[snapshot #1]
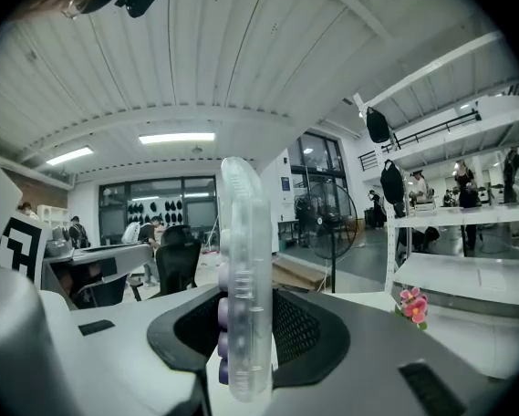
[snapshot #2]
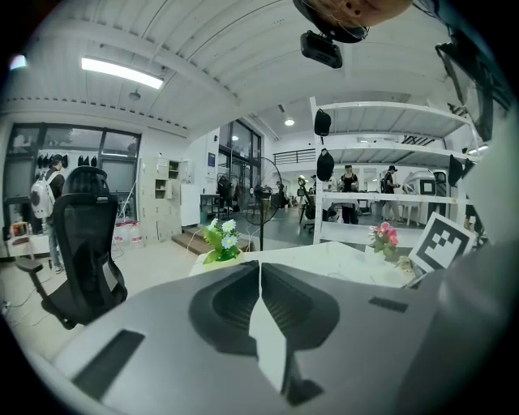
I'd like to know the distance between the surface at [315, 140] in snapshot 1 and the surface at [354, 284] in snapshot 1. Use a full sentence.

Taking depth into account, the surface at [315, 140] in snapshot 1 and the surface at [354, 284] in snapshot 1 are 6.04 m apart.

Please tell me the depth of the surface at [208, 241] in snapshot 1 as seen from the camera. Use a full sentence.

From the lens, the surface at [208, 241] in snapshot 1 is about 3.48 m away.

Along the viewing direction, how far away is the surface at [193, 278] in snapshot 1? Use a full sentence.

The camera is separated from the surface at [193, 278] in snapshot 1 by 1.07 m.

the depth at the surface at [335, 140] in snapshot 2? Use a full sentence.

Measured from the camera, the surface at [335, 140] in snapshot 2 is 4.44 m away.

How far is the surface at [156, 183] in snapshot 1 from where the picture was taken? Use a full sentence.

Seen from the camera, the surface at [156, 183] in snapshot 1 lies at a depth of 3.19 m.

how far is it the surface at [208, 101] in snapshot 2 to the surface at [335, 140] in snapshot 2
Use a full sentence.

Taking depth into account, the surface at [208, 101] in snapshot 2 and the surface at [335, 140] in snapshot 2 are 5.10 m apart.

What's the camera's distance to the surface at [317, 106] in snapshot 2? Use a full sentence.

The depth of the surface at [317, 106] in snapshot 2 is 0.90 m.

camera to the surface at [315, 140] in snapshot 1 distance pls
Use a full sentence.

The range from the camera to the surface at [315, 140] in snapshot 1 is 5.72 m.

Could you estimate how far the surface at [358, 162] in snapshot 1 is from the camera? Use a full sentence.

The surface at [358, 162] in snapshot 1 lies at roughly 6.28 m from the camera.

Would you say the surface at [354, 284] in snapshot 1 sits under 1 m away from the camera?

No.

